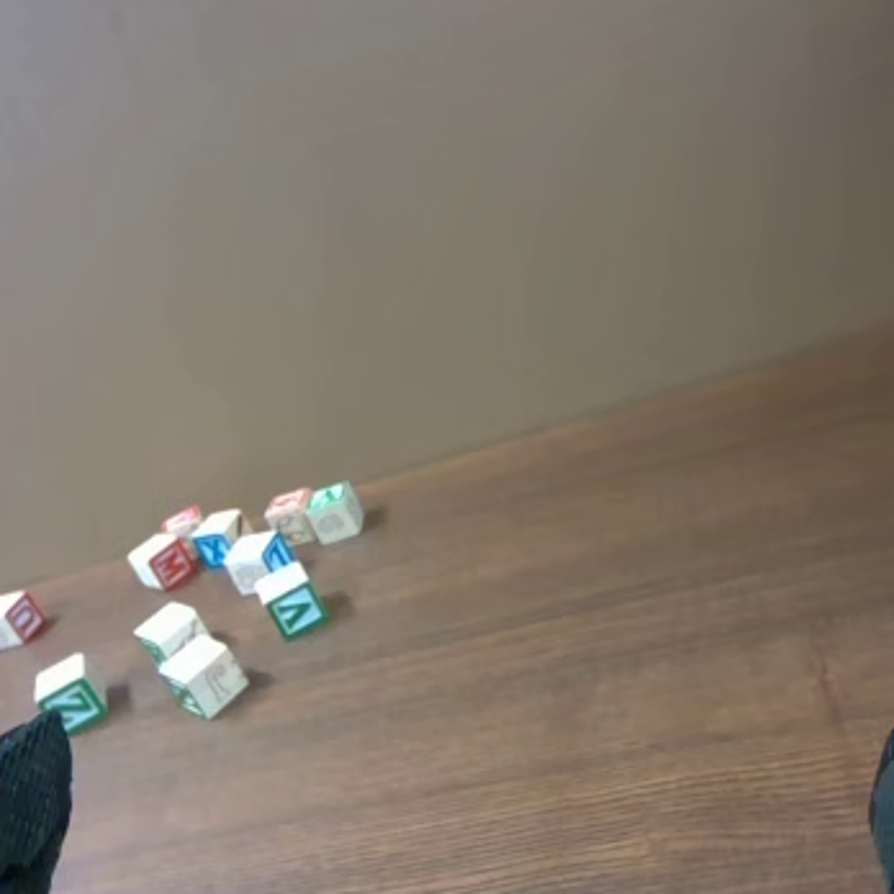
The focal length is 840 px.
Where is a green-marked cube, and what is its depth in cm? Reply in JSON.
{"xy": [289, 594], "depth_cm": 50.1}
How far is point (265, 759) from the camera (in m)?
0.415
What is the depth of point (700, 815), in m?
0.303
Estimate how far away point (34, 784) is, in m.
0.088
